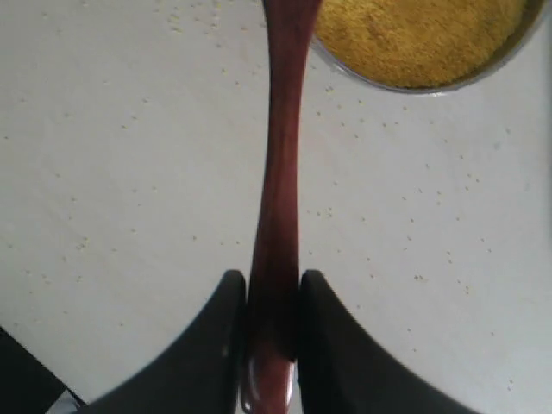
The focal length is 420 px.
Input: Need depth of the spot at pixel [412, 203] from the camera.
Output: 30.1 centimeters
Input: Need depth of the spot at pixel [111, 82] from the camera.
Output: 26.4 centimeters
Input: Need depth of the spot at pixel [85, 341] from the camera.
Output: 30.2 centimeters
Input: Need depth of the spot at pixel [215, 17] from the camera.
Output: 26.0 centimeters
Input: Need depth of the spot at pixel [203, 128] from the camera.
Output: 27.5 centimeters
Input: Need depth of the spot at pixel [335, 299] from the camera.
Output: 10.1 centimeters
